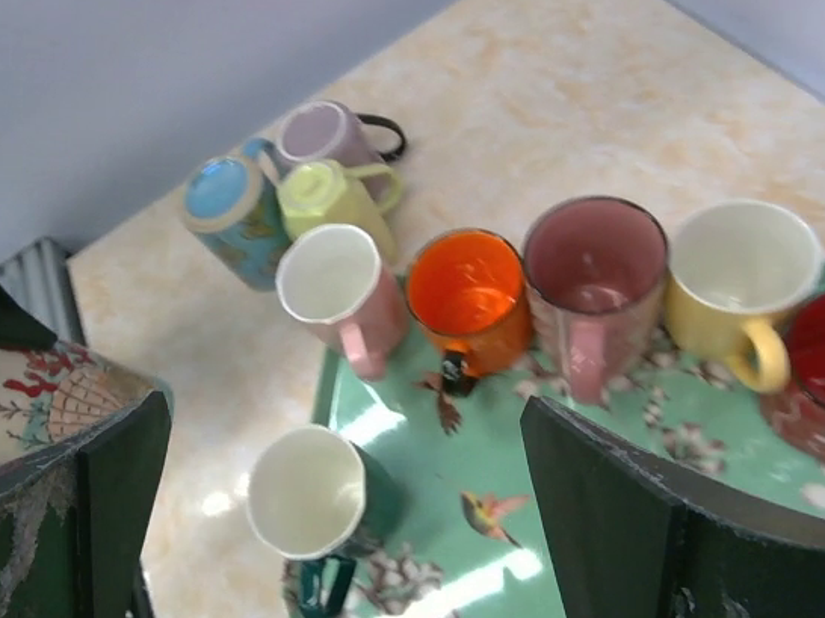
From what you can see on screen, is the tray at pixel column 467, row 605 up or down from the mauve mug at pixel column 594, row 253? Down.
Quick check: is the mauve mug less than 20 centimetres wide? Yes.
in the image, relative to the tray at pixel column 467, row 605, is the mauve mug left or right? Right.
